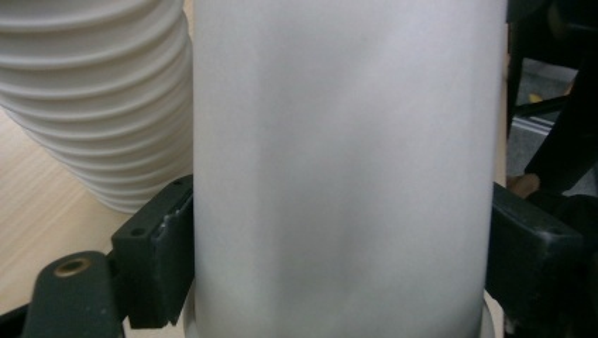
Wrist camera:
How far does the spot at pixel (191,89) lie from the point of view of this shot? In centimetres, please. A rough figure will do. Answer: approx. 16 centimetres
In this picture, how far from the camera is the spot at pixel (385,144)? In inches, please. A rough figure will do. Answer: approx. 2 inches
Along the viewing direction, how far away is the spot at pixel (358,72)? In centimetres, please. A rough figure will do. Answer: approx. 5 centimetres
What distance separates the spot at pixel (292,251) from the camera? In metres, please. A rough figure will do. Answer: approx. 0.06 metres
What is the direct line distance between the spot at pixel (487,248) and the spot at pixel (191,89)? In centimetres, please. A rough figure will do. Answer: approx. 14 centimetres
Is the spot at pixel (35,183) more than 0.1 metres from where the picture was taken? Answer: yes
